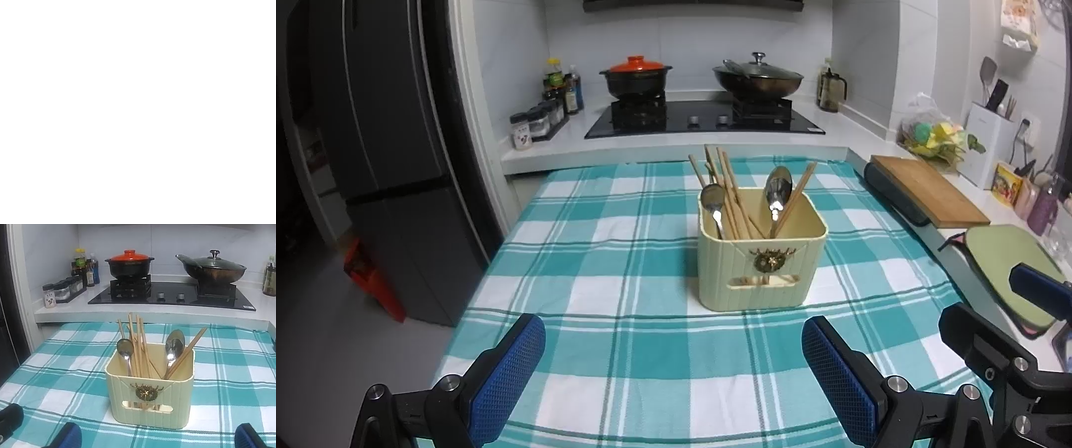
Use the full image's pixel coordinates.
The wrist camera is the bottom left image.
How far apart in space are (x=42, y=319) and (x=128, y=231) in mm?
754

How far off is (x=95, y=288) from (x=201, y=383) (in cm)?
95.6

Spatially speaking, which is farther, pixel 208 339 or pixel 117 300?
pixel 117 300

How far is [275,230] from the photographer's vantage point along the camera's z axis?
1.037 meters

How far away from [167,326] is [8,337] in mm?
780

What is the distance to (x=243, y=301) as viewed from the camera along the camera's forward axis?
942 mm

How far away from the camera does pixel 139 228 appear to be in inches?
48.65

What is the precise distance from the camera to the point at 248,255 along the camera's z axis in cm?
115.8

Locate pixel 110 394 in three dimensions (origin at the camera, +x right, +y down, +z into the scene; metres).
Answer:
(-0.053, 0.110, 0.402)

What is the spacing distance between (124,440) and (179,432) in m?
0.110

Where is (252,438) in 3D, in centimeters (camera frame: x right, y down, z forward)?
(6.0, 5.2, 9.3)

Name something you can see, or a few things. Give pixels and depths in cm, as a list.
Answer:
- gas hob (171, 296): 102.2 cm
- wok (212, 269): 88.2 cm
- red-lidded pot (129, 263): 100.7 cm
- cream ribbed utensil holder (150, 393): 36.6 cm

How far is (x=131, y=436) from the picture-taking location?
39.1 cm

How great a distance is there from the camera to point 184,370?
44.3 centimetres

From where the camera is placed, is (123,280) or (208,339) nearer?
(208,339)

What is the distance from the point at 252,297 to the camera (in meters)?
1.037

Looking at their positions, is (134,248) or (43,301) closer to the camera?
(43,301)

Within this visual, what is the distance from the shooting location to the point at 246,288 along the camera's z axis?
3.928ft
